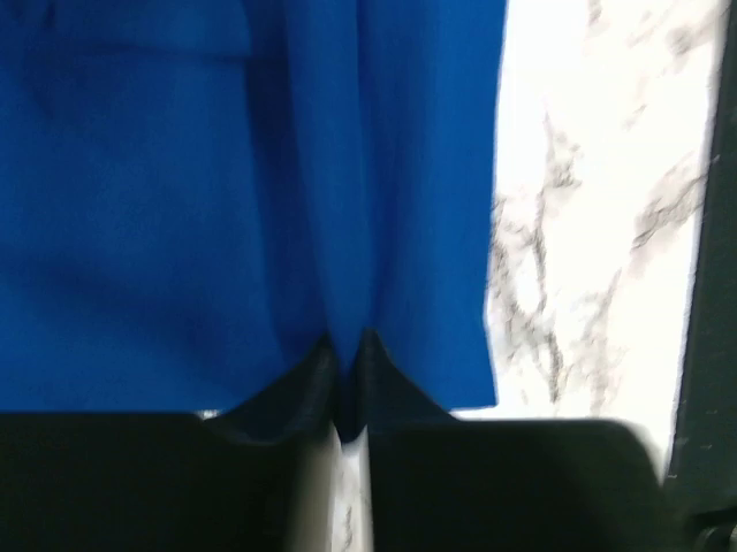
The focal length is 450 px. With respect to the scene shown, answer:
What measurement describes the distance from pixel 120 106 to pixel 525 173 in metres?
0.136

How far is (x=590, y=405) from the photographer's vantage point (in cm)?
19.6

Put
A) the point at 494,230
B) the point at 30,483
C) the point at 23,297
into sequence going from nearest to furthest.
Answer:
1. the point at 30,483
2. the point at 23,297
3. the point at 494,230

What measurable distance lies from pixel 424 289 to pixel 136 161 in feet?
0.321

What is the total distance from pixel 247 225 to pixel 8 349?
2.99 inches

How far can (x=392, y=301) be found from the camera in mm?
153

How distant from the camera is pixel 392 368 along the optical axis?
0.107 metres

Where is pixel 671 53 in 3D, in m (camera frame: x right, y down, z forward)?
(0.119, -0.090, 0.176)

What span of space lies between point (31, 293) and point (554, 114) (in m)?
0.183

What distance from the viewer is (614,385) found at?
0.197 meters

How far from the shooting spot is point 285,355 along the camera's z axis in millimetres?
148

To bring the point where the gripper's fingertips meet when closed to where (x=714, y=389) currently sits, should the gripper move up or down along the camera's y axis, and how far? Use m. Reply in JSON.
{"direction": "down", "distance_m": 0.033}

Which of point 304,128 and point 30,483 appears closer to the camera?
point 30,483

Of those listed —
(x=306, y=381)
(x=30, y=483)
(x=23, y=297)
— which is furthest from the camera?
(x=23, y=297)

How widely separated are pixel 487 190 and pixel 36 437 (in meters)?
0.154

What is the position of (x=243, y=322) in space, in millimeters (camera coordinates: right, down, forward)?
(-41, 13, 144)

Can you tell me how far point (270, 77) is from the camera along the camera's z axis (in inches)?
5.26

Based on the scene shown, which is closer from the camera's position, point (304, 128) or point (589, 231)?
point (304, 128)

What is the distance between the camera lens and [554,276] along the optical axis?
0.589 feet

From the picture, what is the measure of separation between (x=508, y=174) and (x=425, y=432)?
0.151m

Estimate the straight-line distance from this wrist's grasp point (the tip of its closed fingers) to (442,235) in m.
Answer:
0.048

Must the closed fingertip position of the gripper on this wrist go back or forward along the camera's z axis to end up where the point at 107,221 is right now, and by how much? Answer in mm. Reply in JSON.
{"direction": "back", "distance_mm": 18}

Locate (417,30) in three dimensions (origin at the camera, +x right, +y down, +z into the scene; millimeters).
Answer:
(14, -78, 140)

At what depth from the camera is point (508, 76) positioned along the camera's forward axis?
16.0 centimetres

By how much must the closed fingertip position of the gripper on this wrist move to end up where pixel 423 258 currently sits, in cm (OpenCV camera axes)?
(2.4, -2.7, 0.4)

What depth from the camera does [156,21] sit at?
124 millimetres

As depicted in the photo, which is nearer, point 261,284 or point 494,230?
point 261,284
